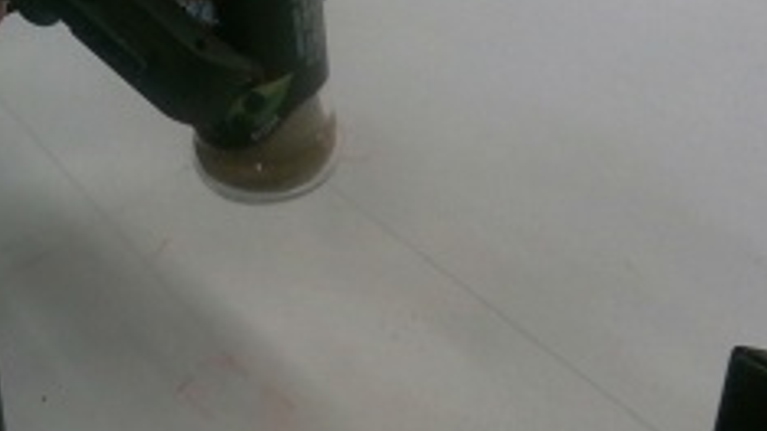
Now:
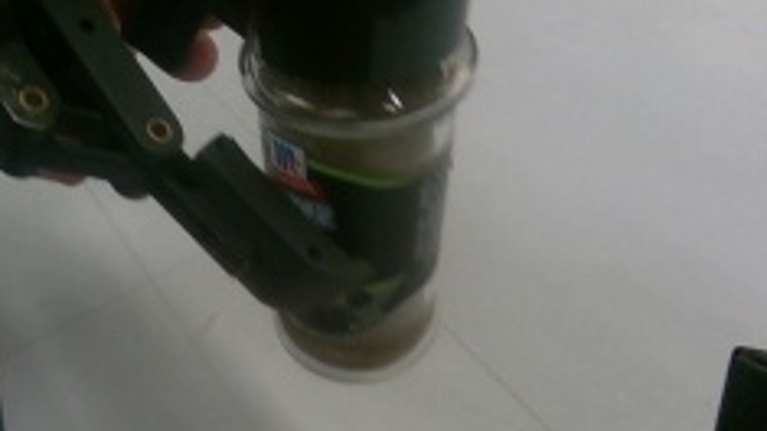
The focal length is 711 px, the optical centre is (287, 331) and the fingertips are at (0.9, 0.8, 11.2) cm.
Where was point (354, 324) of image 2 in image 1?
[255, 134]
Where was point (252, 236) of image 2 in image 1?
[145, 37]
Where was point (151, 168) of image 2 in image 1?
out of view
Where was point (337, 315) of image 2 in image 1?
[238, 125]
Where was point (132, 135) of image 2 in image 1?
out of view
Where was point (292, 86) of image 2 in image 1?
out of view
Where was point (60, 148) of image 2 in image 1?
out of view
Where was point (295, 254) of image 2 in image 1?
[183, 45]
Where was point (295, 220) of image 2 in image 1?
[182, 18]
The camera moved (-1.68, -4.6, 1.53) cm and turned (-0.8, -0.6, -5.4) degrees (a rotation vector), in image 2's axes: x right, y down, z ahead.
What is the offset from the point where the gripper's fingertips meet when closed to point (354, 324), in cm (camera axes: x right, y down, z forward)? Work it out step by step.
Match in image 1: (255, 134)
Lens distortion: small
Corrected for the turn = (255, 134) rotated by (0.8, 0.6, 5.4) degrees = (282, 122)
Parallax in y = 122 - 324 = -202 px
Pixels from centre = 122 - 331 = -209 px
Depth = (focal length * move down - pixels from centre * move ahead) / parallax = (711 * (-4.6) - (-209) * 1.53) / (-202) = (-3270.6 - (-319.77)) / (-202) = -2950.83 / (-202) = 14.6 cm
Right of the camera = (x - centre x) * depth / focal length = (354 - 287) * 14.6 / 711 = 1.4 cm
Down from the camera = (y - centre y) * depth / focal length = (324 - 331) * 14.6 / 711 = -0.1 cm
Offset = (right, down, depth) - fingertips = (1.4, -0.1, 14.6) - (0.9, 0.8, 11.2) = (0.5, -0.9, 3.4) cm
Is that point where the fingertips would close? no
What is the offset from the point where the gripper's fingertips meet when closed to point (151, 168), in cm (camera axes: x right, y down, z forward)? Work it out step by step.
Match in image 1: out of view, so can't triangulate
Estimated depth ≈ 13.2 cm
Right of the camera = (x - centre x) * depth / focal length = (151 - 287) * 13.2 / 711 = -2.5 cm
Down from the camera = (y - centre y) * depth / focal length = (168 - 331) * 13.2 / 711 = -3.0 cm
Offset = (right, down, depth) - fingertips = (-2.5, -3.0, 13.2) - (0.9, 0.8, 11.2) = (-3.4, -3.8, 2.0) cm
Is that point where the fingertips would close? no
